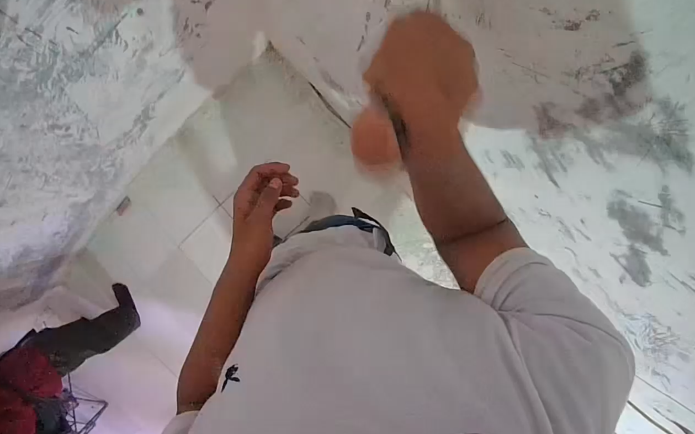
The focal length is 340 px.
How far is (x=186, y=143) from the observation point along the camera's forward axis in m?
1.32

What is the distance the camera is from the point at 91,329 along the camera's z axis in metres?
1.29

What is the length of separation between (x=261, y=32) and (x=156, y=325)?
55.71 inches

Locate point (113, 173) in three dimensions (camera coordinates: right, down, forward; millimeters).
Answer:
(-921, -151, 1098)

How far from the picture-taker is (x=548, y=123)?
1.045 ft

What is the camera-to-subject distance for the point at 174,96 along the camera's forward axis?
1.03m

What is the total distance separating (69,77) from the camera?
51.4 centimetres

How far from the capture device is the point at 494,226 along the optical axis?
380mm

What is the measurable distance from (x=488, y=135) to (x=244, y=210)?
0.36 m

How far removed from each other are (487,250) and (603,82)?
0.23 meters

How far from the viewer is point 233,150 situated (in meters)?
1.36

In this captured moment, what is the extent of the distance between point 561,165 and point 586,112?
0.367 ft

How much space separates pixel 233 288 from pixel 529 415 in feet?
1.15

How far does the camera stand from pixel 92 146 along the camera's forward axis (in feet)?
2.68

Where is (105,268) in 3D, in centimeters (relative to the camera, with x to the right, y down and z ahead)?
(-119.2, 27.9, 135.9)

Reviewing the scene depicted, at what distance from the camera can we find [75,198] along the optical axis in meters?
0.94

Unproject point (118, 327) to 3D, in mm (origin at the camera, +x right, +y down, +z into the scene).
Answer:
(-1127, 572, 1344)

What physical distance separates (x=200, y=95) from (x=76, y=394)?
1.81 meters
